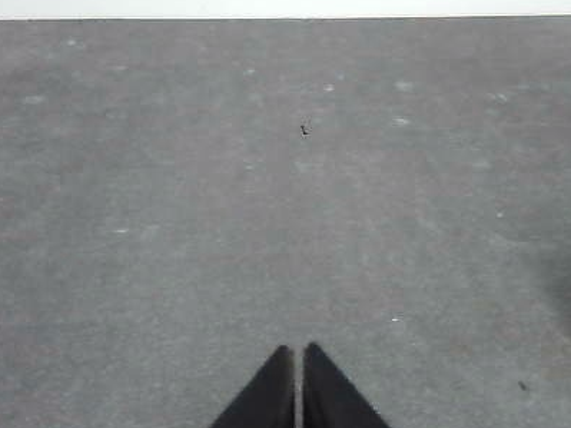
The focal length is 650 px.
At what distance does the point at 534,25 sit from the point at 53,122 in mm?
505

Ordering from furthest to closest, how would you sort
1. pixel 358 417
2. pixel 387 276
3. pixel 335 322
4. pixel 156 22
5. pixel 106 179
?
pixel 156 22, pixel 106 179, pixel 387 276, pixel 335 322, pixel 358 417

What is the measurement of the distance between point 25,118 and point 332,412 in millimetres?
455

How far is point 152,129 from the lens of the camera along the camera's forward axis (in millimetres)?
475

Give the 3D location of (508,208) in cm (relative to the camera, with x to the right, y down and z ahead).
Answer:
(13.5, -0.3, 39.1)

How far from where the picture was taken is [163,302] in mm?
317

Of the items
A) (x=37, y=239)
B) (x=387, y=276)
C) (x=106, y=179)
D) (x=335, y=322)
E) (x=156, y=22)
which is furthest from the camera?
(x=156, y=22)

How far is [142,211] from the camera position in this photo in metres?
0.38

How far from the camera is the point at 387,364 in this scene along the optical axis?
0.930 ft

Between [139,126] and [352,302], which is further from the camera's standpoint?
[139,126]

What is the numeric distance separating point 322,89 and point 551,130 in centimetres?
18.3

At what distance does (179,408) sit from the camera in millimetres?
263

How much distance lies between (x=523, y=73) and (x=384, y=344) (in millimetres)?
376

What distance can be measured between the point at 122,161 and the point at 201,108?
9.7 cm

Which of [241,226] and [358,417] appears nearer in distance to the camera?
[358,417]

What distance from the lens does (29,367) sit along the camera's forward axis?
0.28 meters

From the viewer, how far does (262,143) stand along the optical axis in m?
0.46

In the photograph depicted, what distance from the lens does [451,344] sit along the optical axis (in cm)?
29.4

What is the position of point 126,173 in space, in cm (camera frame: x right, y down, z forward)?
(-10.2, -2.6, 42.0)

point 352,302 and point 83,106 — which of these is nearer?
point 352,302

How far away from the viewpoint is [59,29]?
666 millimetres

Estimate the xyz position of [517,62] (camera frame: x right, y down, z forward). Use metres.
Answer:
(0.216, -0.141, 0.600)

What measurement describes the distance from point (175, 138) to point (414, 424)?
28.1 centimetres
